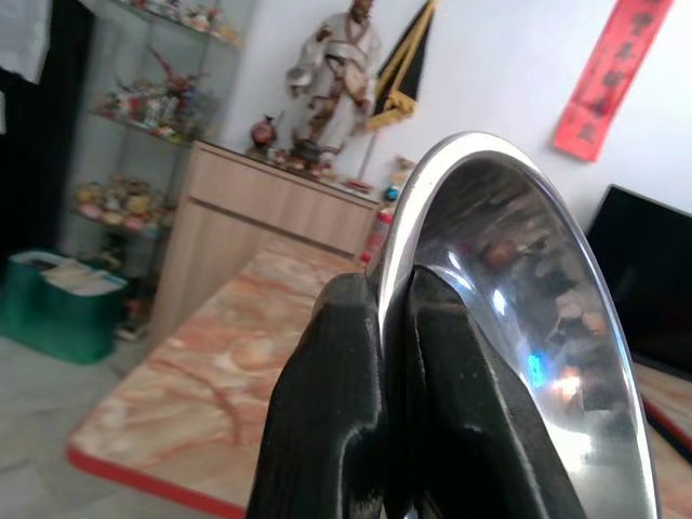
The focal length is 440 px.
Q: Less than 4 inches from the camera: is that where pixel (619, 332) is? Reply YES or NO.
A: NO.
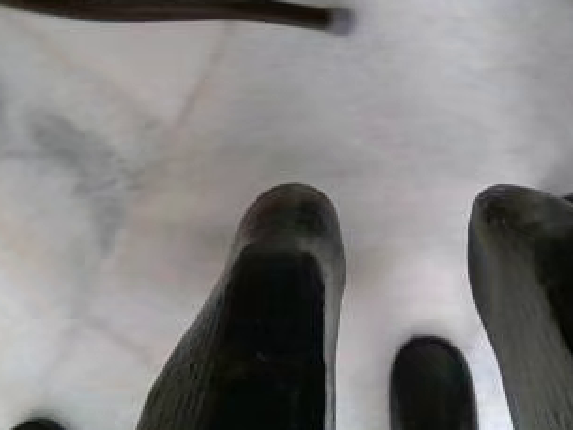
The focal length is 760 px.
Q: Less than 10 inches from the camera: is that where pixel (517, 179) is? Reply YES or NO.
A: NO.
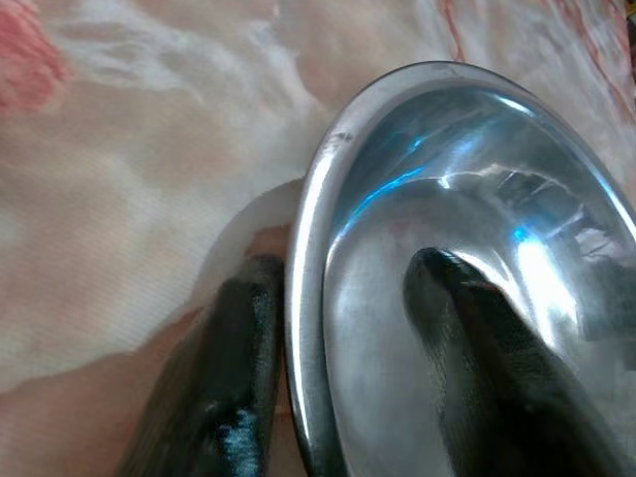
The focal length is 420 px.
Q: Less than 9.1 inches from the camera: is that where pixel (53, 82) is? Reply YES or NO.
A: YES.
